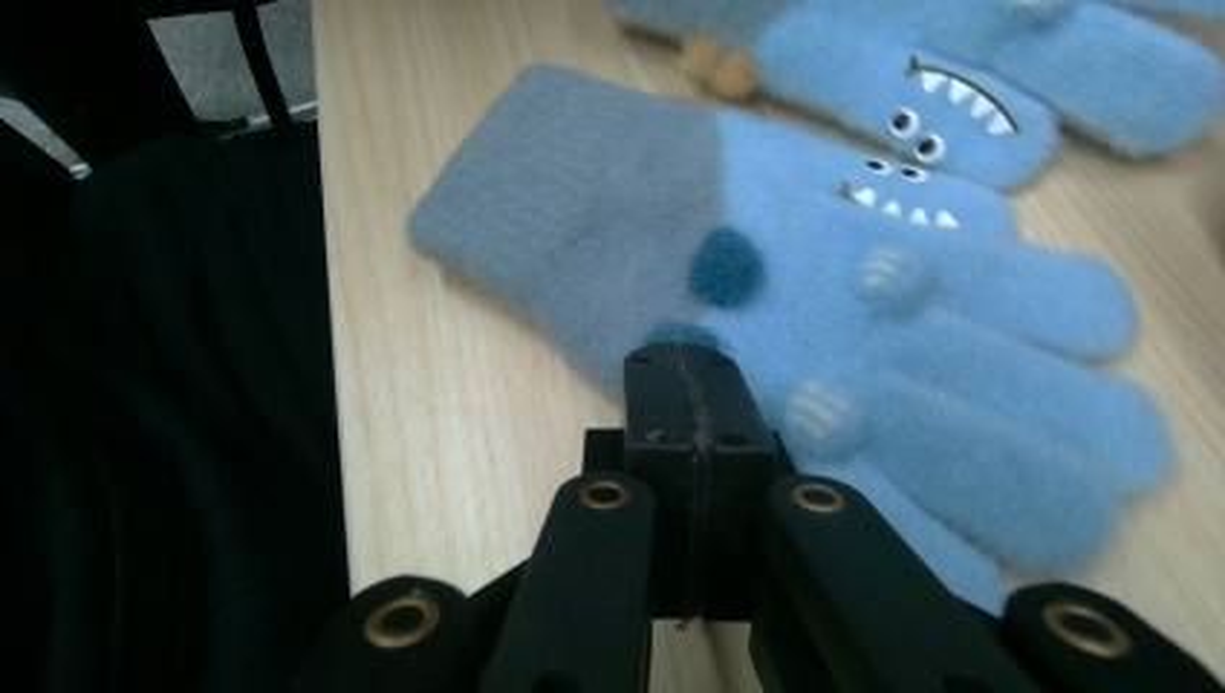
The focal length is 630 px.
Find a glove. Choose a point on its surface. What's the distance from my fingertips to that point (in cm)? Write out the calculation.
Where the fingertips would meet: pixel (660, 394), depth ≈ 11.2 cm
Glove: pixel (657, 218), depth ≈ 12.8 cm
Ahead = object depth - fingertip depth = 12.8 - 11.2 = 1.6 cm
Right of the fingertips ≈ 0.1 cm
Down from the fingertips ≈ -3.5 cm
Straight-line distance = √(ahead² + right² + down²) = √(1.6² + 0.1² + (-3.5)²) = 3.8 cm
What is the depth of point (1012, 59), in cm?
12.9
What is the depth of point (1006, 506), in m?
0.098
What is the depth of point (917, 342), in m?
0.109
